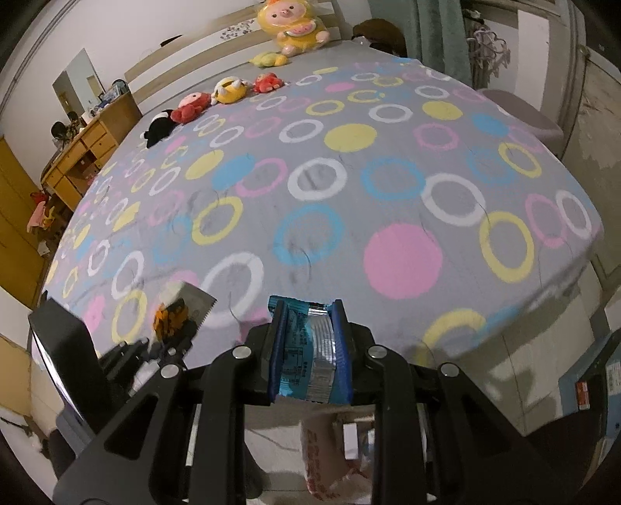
What's the camera depth reading for the surface at x=371, y=176 in inches?
Answer: Approximately 14.4 inches.
For this image, determine the depth of the blue wrapper seen at x=306, y=349. Measure in inches.
Answer: Approximately 3.7 inches.
What's the depth of the surface at x=402, y=285 in this frame in inches?
Answer: Approximately 10.0 inches.
How far back from the lens is the surface at x=260, y=268 in inches?
Answer: Approximately 12.3 inches.
The blue wrapper seen at x=306, y=349 and the surface at x=335, y=272: distance in inches?
Answer: Approximately 7.5 inches.
The surface at x=335, y=272 nearer to the lens than the surface at x=223, y=72? Write 1 for yes and 0 for no.
Answer: 1
Would you say the surface at x=320, y=141 or the surface at x=294, y=277 is farther from the camera?
Answer: The surface at x=320, y=141.
Distance between the surface at x=371, y=176 and the surface at x=320, y=141 please
Measure in inches.
Answer: Approximately 6.3 inches.
